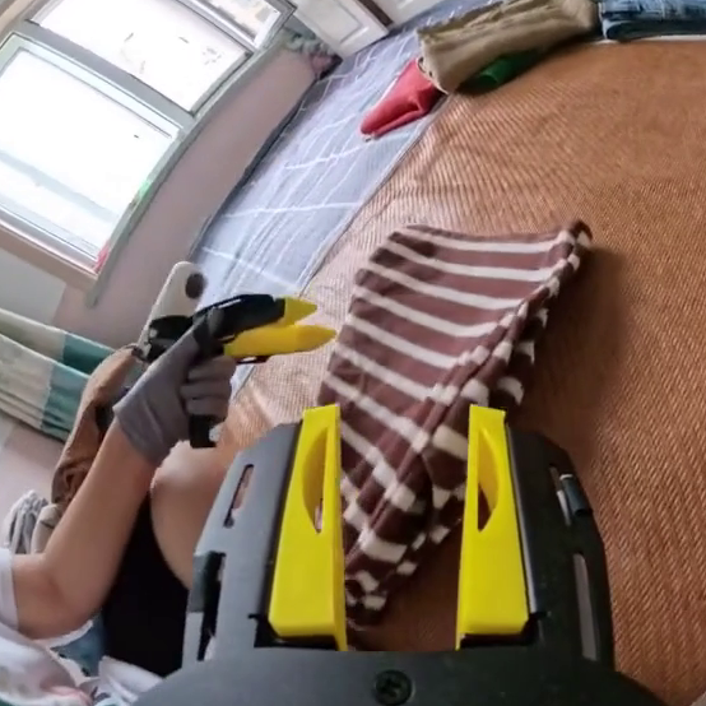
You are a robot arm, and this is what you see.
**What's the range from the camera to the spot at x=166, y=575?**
Roughly 41.8 centimeters.

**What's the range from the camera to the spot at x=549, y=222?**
Roughly 37.9 centimeters.

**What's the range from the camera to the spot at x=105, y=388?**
Roughly 82.2 centimeters.

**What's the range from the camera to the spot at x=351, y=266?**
Roughly 67.8 centimeters.

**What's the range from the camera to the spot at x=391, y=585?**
Roughly 28.2 centimeters.

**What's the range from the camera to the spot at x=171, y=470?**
Roughly 51.0 centimeters.

